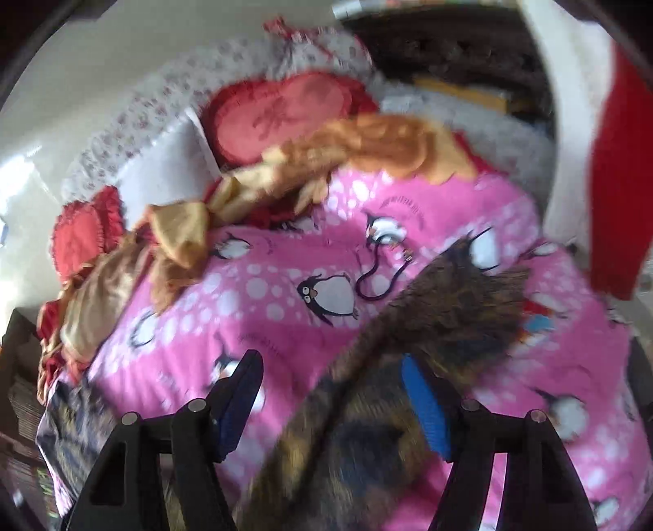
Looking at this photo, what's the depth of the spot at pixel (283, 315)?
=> 0.181 meters.
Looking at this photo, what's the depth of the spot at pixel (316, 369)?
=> 0.156 meters.
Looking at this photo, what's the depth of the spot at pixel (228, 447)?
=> 0.067 meters.
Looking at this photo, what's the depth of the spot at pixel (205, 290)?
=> 0.192 meters.
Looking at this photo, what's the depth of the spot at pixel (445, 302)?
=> 0.184 meters.
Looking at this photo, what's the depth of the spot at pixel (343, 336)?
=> 0.192 meters.
